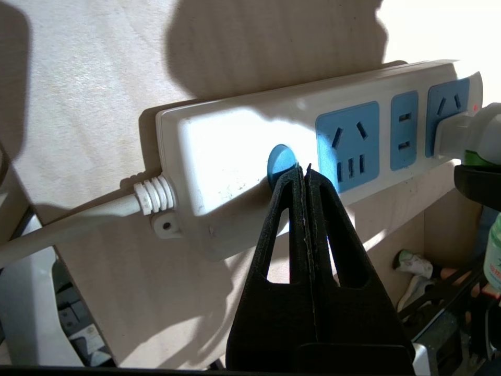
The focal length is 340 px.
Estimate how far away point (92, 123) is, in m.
0.12
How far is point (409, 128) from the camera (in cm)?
18.0
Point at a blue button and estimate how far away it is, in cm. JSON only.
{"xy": [280, 159], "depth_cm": 14.1}
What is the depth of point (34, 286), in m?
0.58
